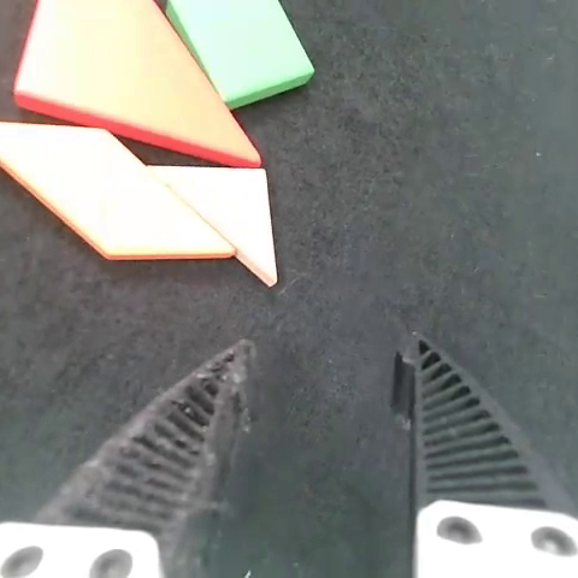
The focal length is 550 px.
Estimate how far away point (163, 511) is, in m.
0.08
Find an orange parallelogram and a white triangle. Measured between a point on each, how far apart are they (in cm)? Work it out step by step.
Orange parallelogram: pixel (95, 188), depth ≈ 14.0 cm
White triangle: pixel (226, 211), depth ≈ 15.3 cm
Offset in the image plane ≈ 3.2 cm
Depth offset = 15.3 - 14.0 = 1.3 cm
Distance = √(offset in the image plane² + depth offset²) = √(3.2² + 1.3²) = 3.5 cm
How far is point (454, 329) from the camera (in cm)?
18.0
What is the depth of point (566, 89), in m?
0.22
